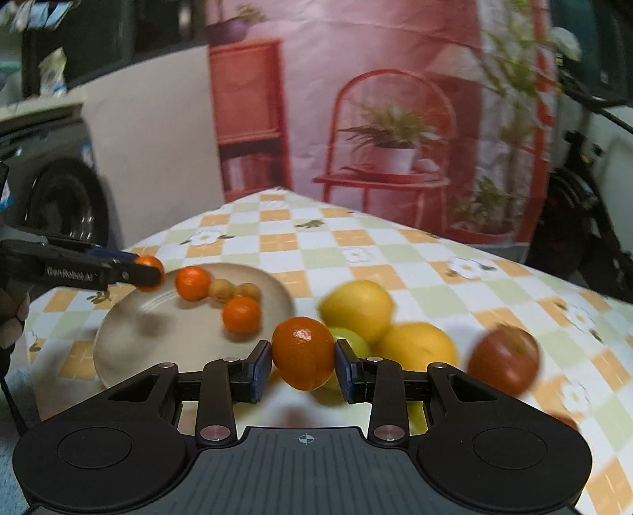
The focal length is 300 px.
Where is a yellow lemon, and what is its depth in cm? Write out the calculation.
Position in the image: (359, 306)
Edges: (329, 294), (390, 321)
Apparent span = sqrt((390 - 329)^2 + (321 - 294)^2) = 67 px
Real span: about 5.6 cm
Distance from the camera = focal length * real span / apparent span = 300 * 5.6 / 67 = 25.1 cm
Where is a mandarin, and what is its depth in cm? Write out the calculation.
Position in the image: (302, 342)
Edges: (302, 316), (302, 390)
Apparent span = 390 - 316 = 74 px
Real span: about 3.6 cm
Distance from the camera = focal length * real span / apparent span = 300 * 3.6 / 74 = 14.6 cm
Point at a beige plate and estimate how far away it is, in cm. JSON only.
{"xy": [148, 329], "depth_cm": 27.0}
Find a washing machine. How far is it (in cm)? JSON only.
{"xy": [58, 192], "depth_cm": 82.0}
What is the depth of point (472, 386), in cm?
7.3
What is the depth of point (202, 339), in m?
0.262
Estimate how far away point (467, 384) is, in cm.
7.5
